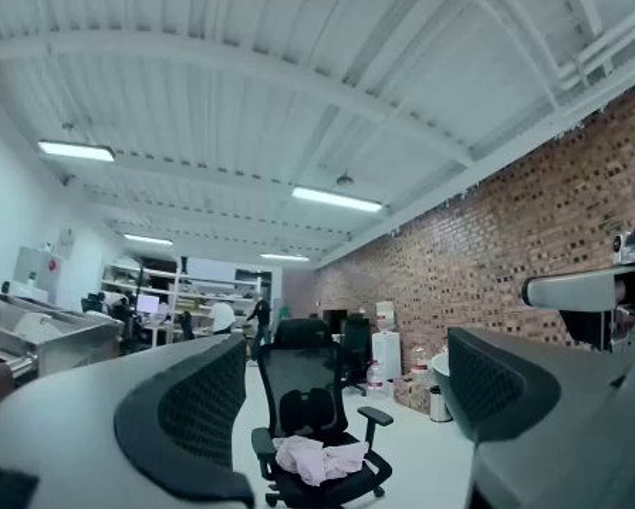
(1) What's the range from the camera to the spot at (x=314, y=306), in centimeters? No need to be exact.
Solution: 675 centimeters.
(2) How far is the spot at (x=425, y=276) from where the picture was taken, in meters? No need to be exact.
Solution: 2.67 meters.
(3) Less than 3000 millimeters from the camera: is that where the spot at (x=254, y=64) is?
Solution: Yes.
